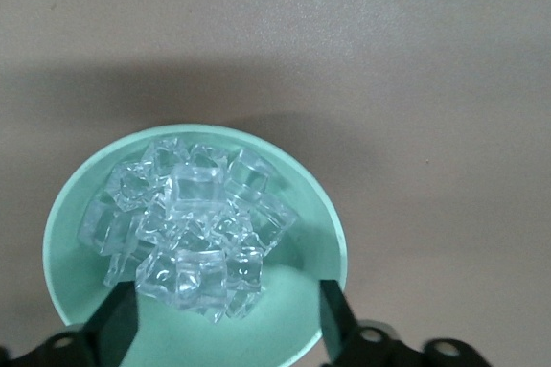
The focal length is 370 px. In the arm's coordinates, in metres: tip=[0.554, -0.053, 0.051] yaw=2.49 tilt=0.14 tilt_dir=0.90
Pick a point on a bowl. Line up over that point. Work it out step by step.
Bowl: pixel (178, 348)
Going straight down, the gripper lands at: (230, 258)
Error right in the image ≈ -0.029 m
Error up in the image ≈ -0.050 m
Image right, in the arm's axes = (cos(yaw), sin(yaw)) = (cos(2.49), sin(2.49)) = (-0.795, 0.606)
Image up, in the arm's axes = (-sin(yaw), cos(yaw)) = (-0.606, -0.795)
Move = error right × image right + error up × image up = -0.029 × (-0.795, 0.606) + (-0.050) × (-0.606, -0.795) = (0.053, 0.022) m
New position = tip + move = (0.554, -0.053) + (0.053, 0.022) = (0.607, -0.031) m
Distance to move = √(0.053² + 0.022²) = 0.057 m
Lined up to begin with (within 0.02 m)? 0.057 ≥ 0.02, so no
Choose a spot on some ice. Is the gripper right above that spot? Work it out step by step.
Ice: pixel (202, 270)
Going straight down, the gripper lands at: (230, 258)
Error right in the image ≈ -0.015 m
Error up in the image ≈ -0.007 m
Image right, in the arm's axes = (cos(yaw), sin(yaw)) = (cos(2.49), sin(2.49)) = (-0.795, 0.606)
Image up, in the arm's axes = (-sin(yaw), cos(yaw)) = (-0.606, -0.795)
Move = error right × image right + error up × image up = -0.015 × (-0.795, 0.606) + (-0.007) × (-0.606, -0.795) = (0.016, -0.004) m
New position = tip + move = (0.554, -0.053) + (0.016, -0.004) = (0.570, -0.057) m
Distance to move = √(0.016² + (-0.004)²) = 0.016 m
Lined up (within 0.02 m)? 0.016 < 0.02, so yes
